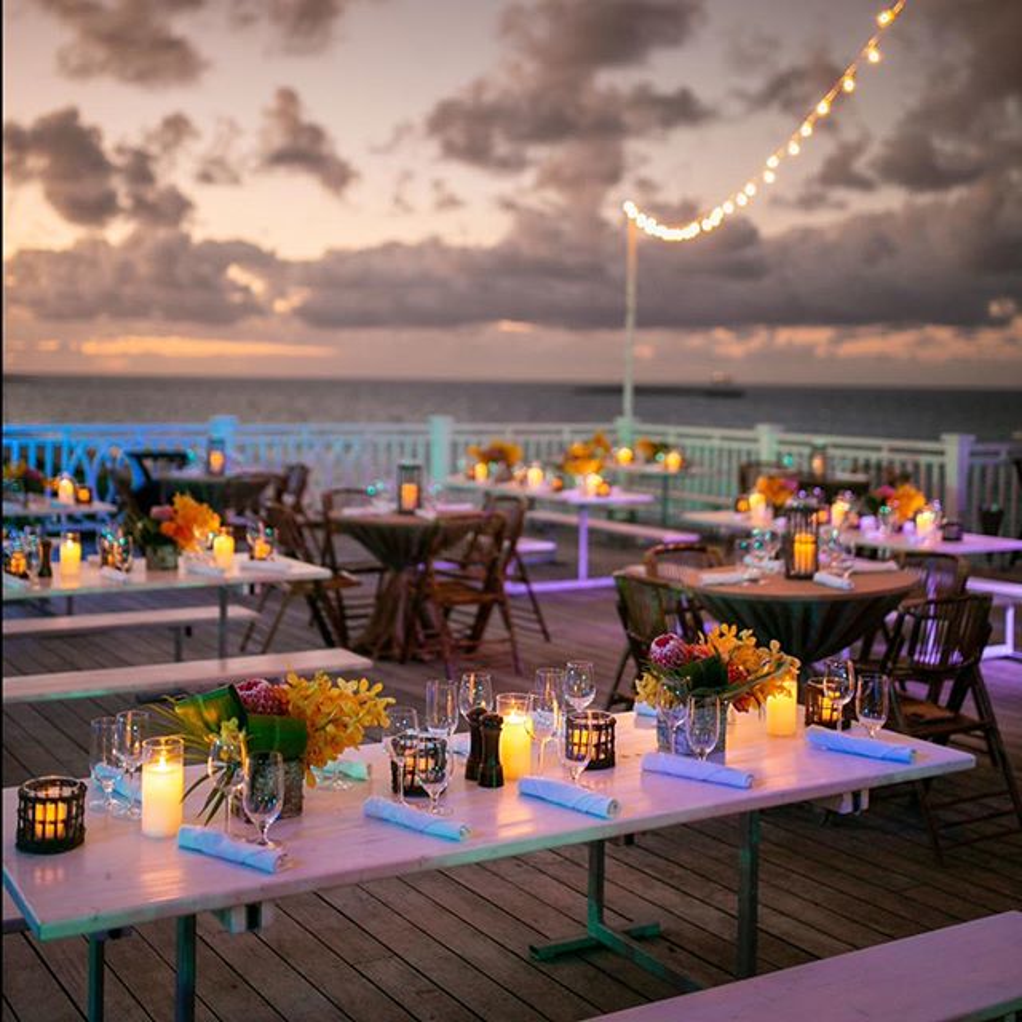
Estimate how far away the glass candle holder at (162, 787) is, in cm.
294.9
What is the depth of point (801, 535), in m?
6.371
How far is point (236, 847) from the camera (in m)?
2.818
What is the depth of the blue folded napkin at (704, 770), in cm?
343.6
